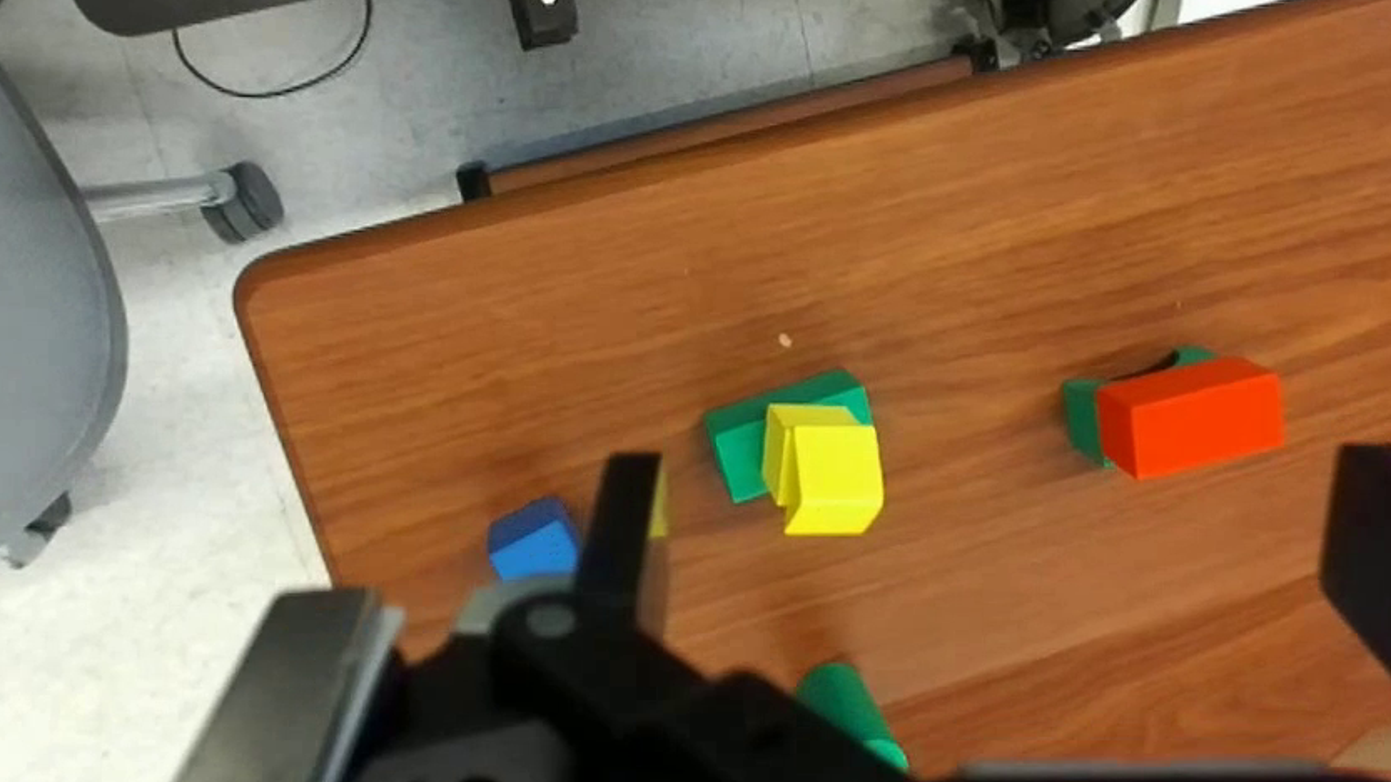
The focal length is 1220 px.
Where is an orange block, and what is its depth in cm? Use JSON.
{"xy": [1199, 416], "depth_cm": 47.4}
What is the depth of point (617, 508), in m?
0.140
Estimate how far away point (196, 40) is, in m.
1.130
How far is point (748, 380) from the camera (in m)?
0.497
